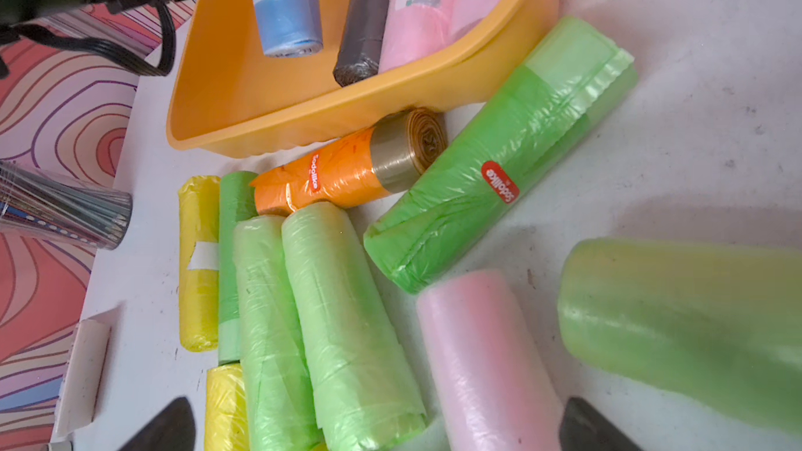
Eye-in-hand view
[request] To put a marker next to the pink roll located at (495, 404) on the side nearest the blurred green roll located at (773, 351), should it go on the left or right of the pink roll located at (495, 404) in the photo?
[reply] right
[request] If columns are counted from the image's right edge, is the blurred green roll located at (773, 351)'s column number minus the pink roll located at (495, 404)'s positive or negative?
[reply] negative
